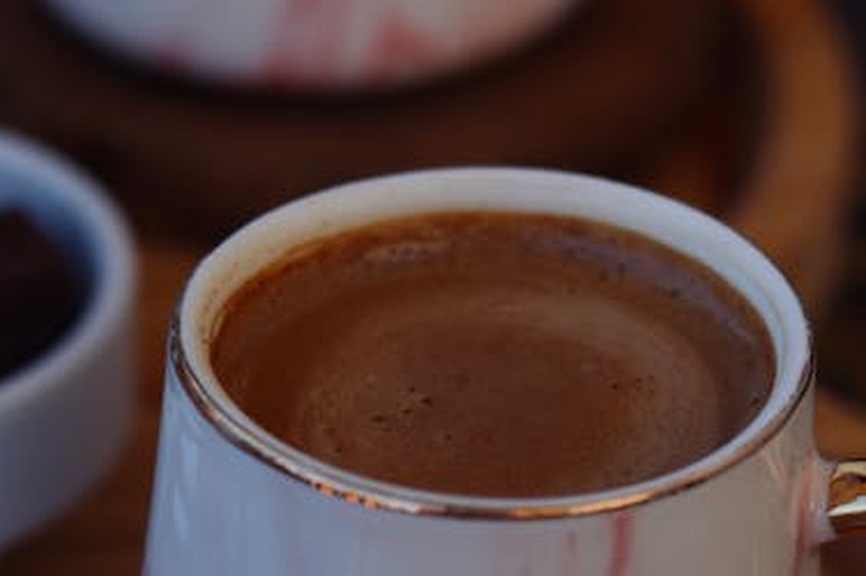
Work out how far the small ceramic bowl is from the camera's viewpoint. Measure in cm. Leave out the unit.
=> 54.2
